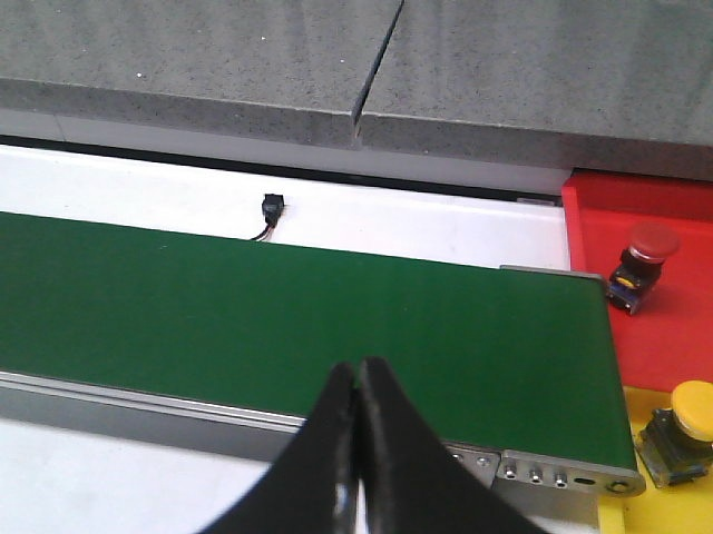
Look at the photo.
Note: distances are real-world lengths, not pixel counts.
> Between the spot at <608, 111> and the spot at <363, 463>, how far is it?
The distance is about 0.522 m.
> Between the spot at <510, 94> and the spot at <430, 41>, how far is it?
The distance is about 0.144 m.
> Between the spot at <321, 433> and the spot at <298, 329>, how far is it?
The distance is about 0.296 m.
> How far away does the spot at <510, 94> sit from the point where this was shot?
Somewhere near 0.552 m.
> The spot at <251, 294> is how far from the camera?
Roughly 0.400 m.
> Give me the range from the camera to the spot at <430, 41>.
0.642 m, roughly.
